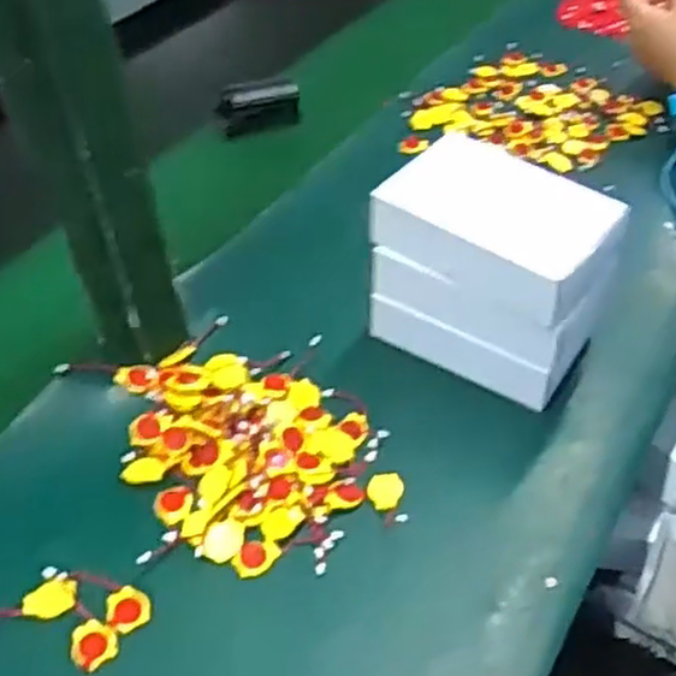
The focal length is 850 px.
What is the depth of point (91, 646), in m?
0.441
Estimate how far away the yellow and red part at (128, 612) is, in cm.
45.5
